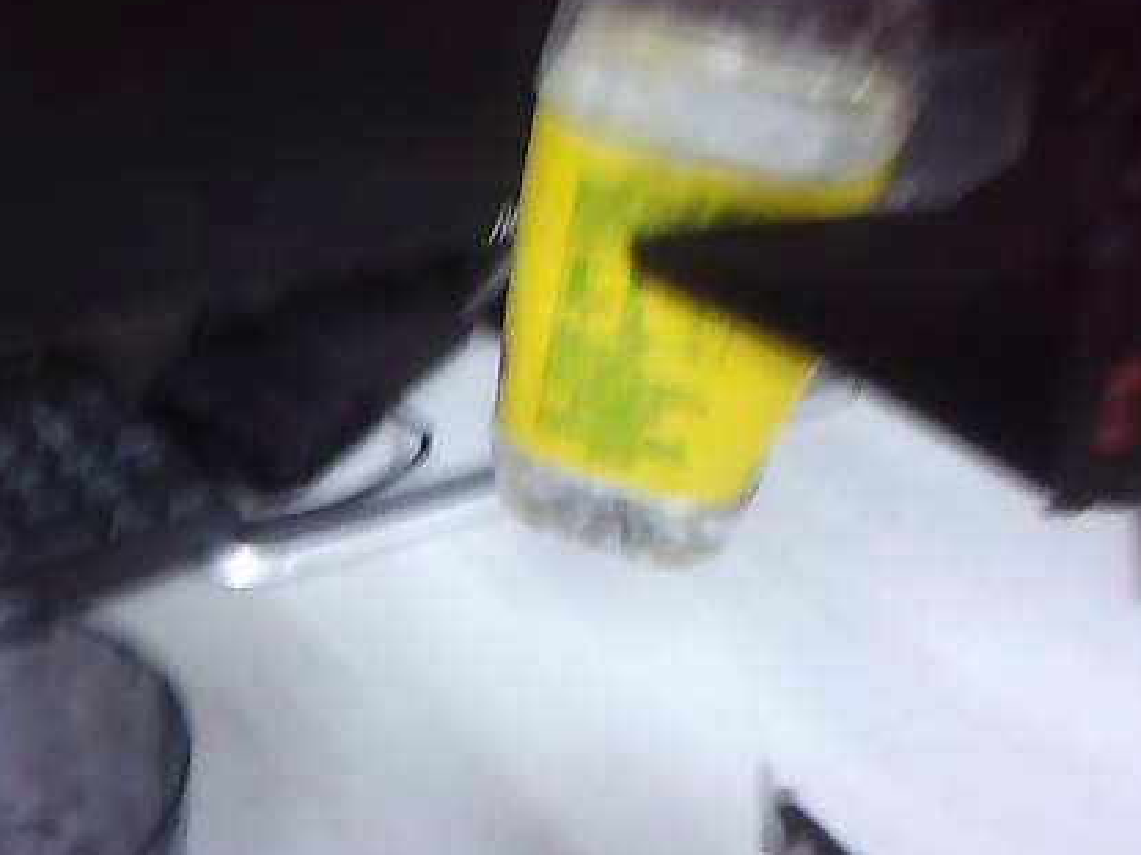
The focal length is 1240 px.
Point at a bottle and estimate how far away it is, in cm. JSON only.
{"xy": [735, 39], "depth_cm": 20.3}
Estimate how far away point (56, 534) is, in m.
0.377
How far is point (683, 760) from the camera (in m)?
0.359
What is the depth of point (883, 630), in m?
0.419
